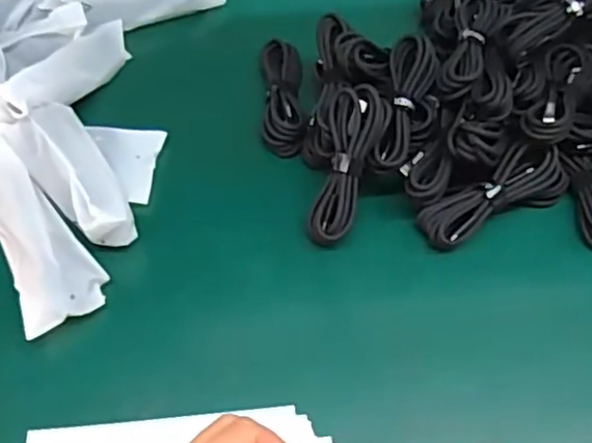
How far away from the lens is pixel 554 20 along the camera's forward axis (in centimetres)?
48.4

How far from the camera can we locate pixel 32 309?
16.19 inches

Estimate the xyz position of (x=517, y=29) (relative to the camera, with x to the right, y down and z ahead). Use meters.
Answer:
(0.167, -0.145, 0.490)

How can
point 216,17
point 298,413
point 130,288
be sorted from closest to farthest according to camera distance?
point 298,413 < point 130,288 < point 216,17

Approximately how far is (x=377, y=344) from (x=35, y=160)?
269 mm

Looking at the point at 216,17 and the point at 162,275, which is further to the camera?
the point at 216,17

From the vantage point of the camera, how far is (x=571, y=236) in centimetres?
47.4

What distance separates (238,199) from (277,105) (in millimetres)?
82

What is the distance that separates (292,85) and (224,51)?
2.97 inches

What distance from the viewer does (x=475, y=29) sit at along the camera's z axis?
500mm

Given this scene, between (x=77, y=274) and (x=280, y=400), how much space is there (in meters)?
0.154

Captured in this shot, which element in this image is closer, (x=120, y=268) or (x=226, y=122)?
(x=120, y=268)

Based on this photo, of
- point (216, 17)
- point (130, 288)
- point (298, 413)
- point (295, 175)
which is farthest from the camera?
point (216, 17)

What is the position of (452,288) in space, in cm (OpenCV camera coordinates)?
(10.7, 4.6, 44.3)

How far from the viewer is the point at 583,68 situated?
502 millimetres

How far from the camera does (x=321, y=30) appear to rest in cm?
50.1

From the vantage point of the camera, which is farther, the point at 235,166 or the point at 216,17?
the point at 216,17

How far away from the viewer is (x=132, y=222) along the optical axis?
1.501ft

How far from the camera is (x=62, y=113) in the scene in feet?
1.547

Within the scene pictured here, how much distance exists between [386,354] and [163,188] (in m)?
0.206

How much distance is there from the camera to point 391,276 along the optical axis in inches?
17.74

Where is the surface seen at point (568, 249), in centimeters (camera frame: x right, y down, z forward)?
(19.7, 2.0, 46.8)

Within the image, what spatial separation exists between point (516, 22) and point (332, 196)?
197mm
